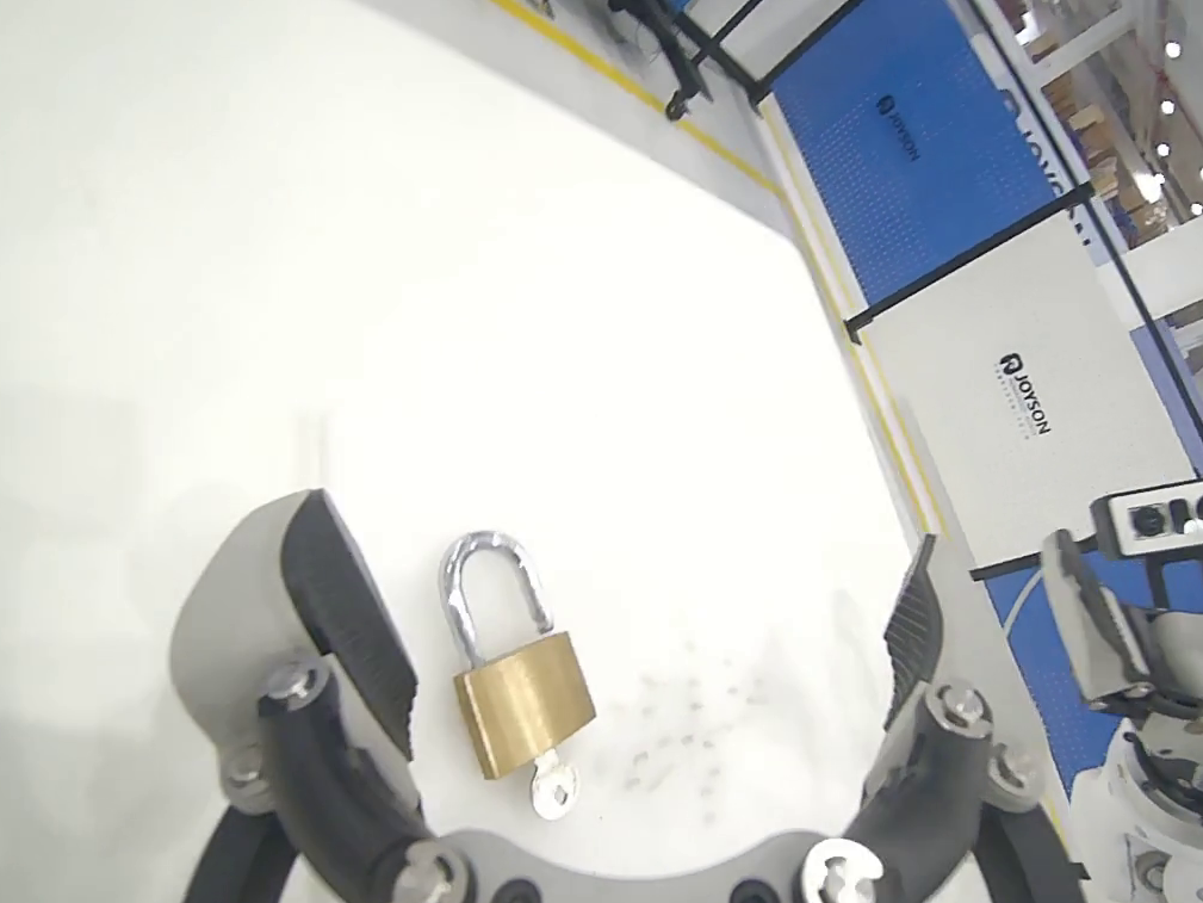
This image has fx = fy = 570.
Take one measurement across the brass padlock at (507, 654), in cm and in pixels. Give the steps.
True size ~ 10.0 cm
Edges: (466, 535), (564, 814)
Size in the image = sqrt((564 - 466)**2 + (814 - 535)**2) = 296 px
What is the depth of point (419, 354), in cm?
20.6
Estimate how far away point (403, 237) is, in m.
0.217
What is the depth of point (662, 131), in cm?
210.1
